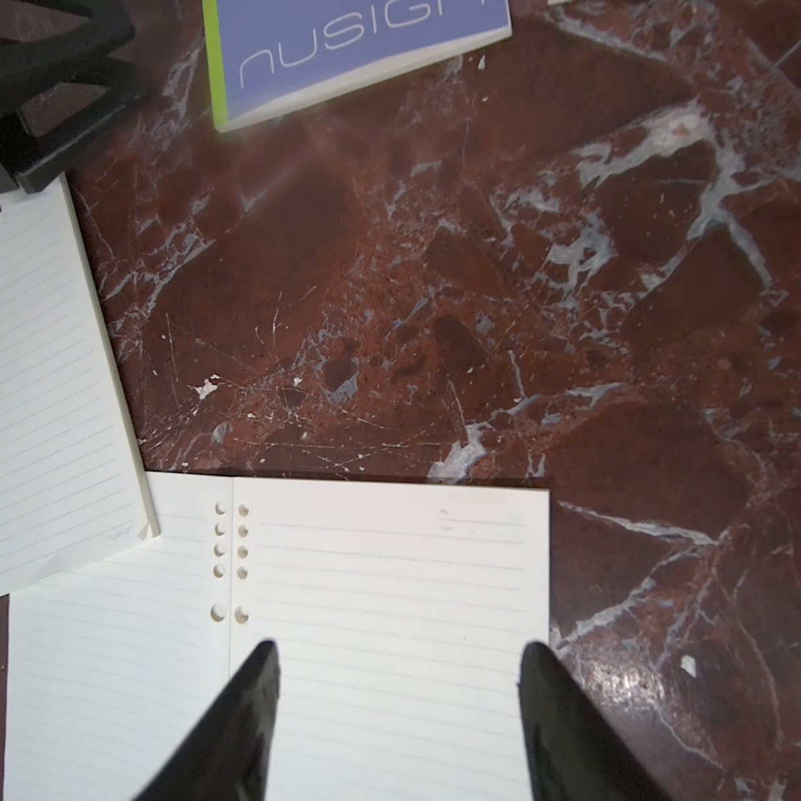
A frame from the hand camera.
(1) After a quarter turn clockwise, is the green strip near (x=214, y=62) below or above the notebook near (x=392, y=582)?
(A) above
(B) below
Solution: A
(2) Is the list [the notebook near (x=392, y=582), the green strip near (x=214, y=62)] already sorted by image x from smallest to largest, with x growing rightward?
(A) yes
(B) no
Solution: B
